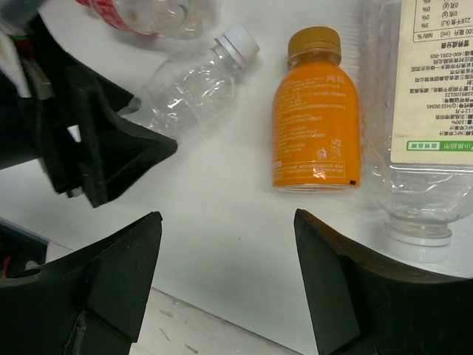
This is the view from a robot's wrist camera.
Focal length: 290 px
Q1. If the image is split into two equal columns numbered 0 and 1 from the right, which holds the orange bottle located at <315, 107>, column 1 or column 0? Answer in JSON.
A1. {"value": "column 0"}

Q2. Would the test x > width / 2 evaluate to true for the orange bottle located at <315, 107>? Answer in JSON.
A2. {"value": "yes"}

